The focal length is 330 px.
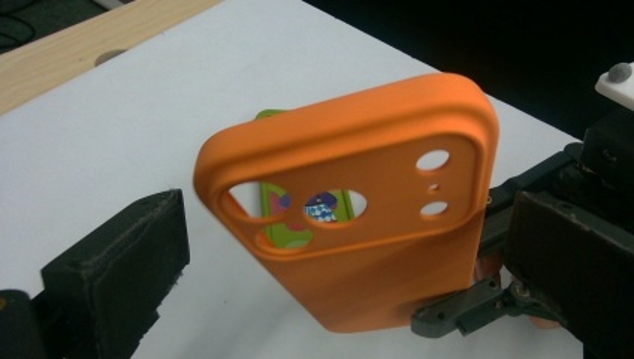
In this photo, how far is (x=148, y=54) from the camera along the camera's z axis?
1.110 ft

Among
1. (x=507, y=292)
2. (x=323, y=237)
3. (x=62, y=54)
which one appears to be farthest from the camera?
(x=62, y=54)

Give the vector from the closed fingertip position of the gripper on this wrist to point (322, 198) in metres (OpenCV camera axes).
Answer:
(-0.005, 0.008, 0.159)

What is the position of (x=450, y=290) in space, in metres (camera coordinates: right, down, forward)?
(0.058, 0.048, 0.140)

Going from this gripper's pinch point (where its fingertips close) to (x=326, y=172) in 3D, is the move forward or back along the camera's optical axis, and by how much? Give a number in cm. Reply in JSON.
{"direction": "back", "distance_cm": 3.3}

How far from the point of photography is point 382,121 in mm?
74

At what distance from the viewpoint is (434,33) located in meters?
0.54

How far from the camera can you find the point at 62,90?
29.1 cm

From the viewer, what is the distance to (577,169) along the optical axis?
159 millimetres

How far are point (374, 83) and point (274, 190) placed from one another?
8.15 inches

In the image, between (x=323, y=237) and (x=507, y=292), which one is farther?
(x=507, y=292)

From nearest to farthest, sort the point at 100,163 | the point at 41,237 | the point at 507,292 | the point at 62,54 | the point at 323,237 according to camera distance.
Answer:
the point at 323,237 → the point at 507,292 → the point at 41,237 → the point at 100,163 → the point at 62,54

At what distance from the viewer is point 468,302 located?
0.447 feet

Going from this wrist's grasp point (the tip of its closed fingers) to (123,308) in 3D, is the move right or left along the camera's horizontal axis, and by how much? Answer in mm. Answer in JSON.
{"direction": "left", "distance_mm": 47}

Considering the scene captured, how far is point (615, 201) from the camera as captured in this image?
0.477ft

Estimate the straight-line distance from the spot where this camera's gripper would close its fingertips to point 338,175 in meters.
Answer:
0.03

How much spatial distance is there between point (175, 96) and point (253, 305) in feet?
0.70

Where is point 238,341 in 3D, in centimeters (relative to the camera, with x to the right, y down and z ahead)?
(-5.1, 10.5, 21.0)

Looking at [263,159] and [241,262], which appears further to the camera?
[241,262]

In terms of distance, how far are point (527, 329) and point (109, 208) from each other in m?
0.34

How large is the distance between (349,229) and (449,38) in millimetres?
545

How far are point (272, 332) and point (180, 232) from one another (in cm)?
16.3

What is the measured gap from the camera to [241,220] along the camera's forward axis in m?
0.10

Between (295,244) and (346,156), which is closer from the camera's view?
(346,156)

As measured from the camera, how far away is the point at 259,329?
0.22m

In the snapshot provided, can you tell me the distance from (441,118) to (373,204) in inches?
1.15

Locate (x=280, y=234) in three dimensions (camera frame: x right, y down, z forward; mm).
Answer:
(-28, 41, 246)
